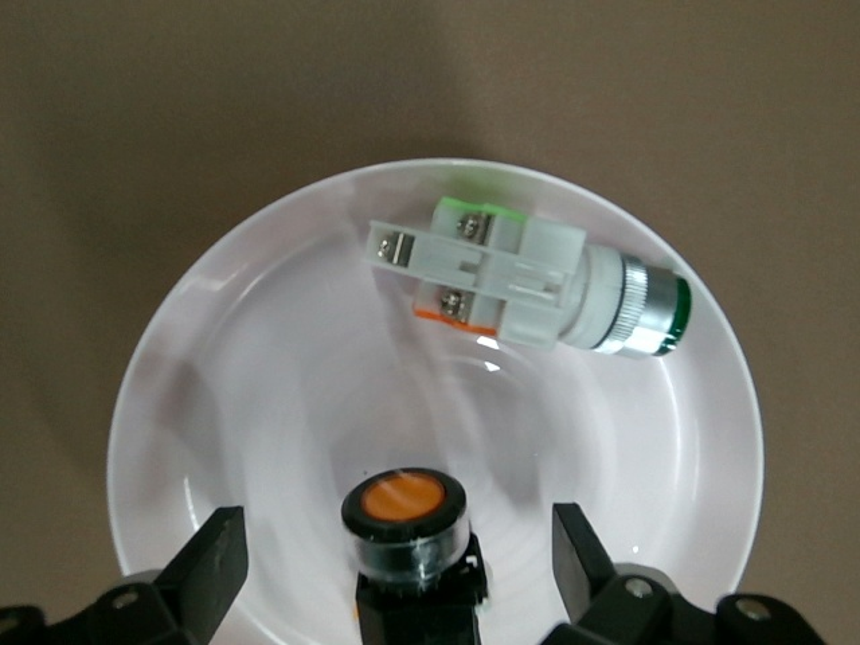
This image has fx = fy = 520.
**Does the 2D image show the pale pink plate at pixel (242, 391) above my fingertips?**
Yes

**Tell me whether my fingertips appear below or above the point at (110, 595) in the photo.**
Above

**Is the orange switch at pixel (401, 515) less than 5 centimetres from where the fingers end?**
Yes

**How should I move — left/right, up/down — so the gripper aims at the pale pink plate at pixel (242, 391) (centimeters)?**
Left 4.6 centimetres; up 4.1 centimetres

